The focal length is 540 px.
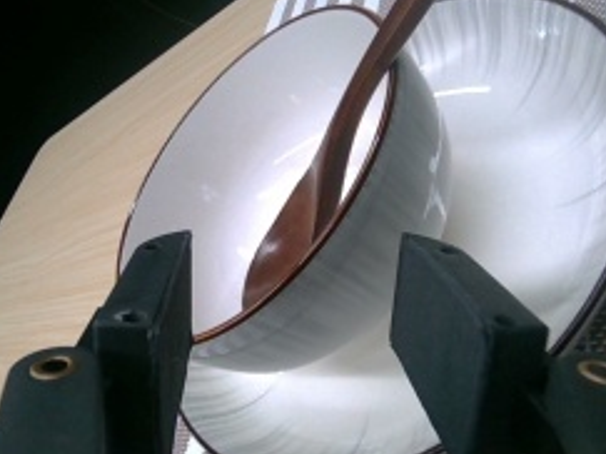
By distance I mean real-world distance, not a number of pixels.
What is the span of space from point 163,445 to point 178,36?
162.3cm

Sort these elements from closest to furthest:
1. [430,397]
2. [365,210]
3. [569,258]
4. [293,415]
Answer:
[430,397], [365,210], [569,258], [293,415]

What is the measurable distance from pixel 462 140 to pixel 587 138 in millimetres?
46

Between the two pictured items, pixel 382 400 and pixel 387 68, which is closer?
pixel 387 68

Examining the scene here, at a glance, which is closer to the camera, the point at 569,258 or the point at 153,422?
the point at 153,422

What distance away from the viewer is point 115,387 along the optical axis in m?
0.07

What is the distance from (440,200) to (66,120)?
1447 millimetres

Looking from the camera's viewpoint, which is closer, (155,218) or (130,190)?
(155,218)

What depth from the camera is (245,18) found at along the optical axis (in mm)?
440

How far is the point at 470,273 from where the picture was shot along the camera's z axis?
85 mm

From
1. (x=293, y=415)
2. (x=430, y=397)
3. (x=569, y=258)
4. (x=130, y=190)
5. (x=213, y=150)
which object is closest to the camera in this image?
(x=430, y=397)

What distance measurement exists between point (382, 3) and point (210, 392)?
22.7 centimetres

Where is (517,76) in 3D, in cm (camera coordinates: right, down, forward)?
(7.2, -5.1, 19.3)

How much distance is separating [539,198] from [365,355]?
71 mm

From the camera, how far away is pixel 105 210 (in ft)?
1.42

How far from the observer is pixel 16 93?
1.30 meters

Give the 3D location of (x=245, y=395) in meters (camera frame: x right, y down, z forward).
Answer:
(-0.021, 0.062, 0.197)

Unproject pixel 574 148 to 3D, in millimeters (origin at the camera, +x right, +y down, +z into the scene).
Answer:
(78, -23, 168)

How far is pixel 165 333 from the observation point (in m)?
0.08

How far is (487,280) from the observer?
0.08 metres

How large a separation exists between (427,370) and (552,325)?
6.4 cm

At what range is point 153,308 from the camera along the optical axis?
0.07 metres

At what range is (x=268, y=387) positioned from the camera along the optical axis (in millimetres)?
199
